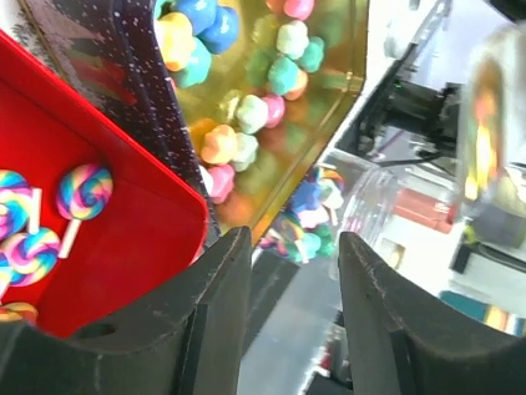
tcp to the lollipop at pixel column 87, row 186 along the approach axis, how far
4.5 cm forward.

Determine whether the lollipop at pixel column 87, row 186 is positioned to the right of the gripper in the frame.
No

